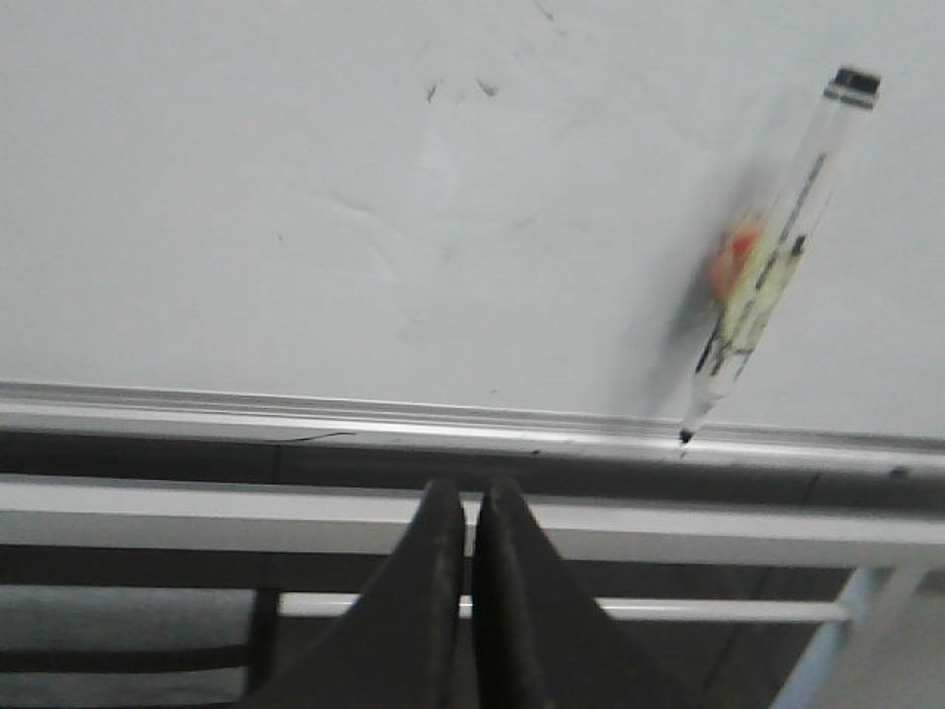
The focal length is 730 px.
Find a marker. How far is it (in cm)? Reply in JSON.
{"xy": [753, 269], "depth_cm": 25.2}
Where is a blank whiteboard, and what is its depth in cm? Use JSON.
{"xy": [464, 203], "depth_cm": 24.7}
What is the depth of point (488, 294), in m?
0.27
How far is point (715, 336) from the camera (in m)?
0.27
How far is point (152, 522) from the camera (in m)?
0.28
